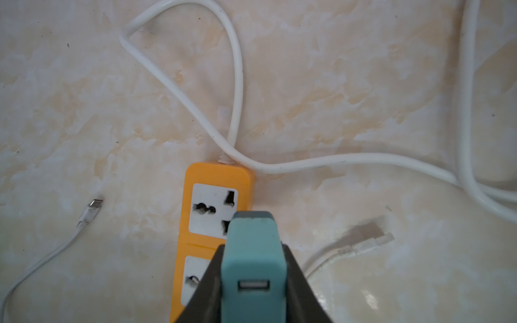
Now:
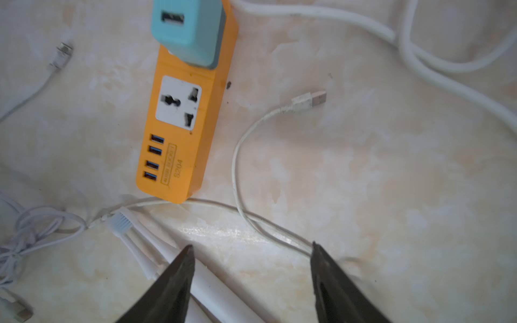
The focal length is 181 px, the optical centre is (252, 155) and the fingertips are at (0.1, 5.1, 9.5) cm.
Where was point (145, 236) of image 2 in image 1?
out of view
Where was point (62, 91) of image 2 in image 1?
[90, 243]
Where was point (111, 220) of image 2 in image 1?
out of view
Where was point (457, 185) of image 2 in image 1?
out of view
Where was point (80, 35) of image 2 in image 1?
[111, 185]
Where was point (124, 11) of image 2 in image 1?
[156, 160]
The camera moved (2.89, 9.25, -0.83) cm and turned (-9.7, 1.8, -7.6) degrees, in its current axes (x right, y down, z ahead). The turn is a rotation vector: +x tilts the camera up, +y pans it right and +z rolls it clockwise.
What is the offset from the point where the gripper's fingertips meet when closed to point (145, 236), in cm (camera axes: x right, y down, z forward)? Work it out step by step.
Same point in image 1: out of view, so can't triangulate
Depth ≈ 18.6 cm
Right of the camera ≈ -11.0 cm
Down from the camera ≈ 7.8 cm
From the fingertips = (right, down, depth) − fingertips = (-11.0, 7.8, 18.6) − (0.1, 5.1, 9.5) = (-11.1, 2.7, 9.1) cm
Would closing now pinch that exact spot? no
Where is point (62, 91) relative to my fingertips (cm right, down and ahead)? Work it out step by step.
Same point in image 1: (90, 243)
Lens distortion: small, but non-square pixels can throw off triangulation
Depth ≈ 19.2 cm
Right of the camera ≈ -20.3 cm
Down from the camera ≈ -6.3 cm
From the fingertips = (right, down, depth) − fingertips = (-20.3, -6.3, 19.2) − (0.1, 5.1, 9.5) = (-20.4, -11.4, 9.7) cm
Would closing now pinch that exact spot? no
